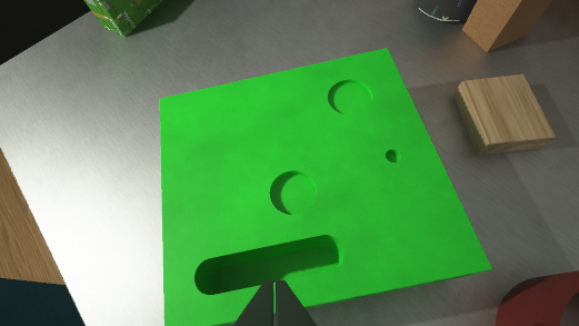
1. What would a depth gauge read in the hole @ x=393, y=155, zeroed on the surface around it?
0.6cm
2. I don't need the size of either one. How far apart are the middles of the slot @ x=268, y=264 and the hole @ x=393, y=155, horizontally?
11.2cm
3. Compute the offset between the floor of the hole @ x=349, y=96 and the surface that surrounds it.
0.4cm
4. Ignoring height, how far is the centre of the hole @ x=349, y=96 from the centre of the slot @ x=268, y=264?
13.9cm
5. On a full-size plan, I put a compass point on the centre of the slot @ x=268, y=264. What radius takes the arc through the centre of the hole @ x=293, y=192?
5.0cm
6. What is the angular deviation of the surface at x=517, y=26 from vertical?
0 degrees
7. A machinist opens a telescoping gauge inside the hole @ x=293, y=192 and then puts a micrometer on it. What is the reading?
3.2cm
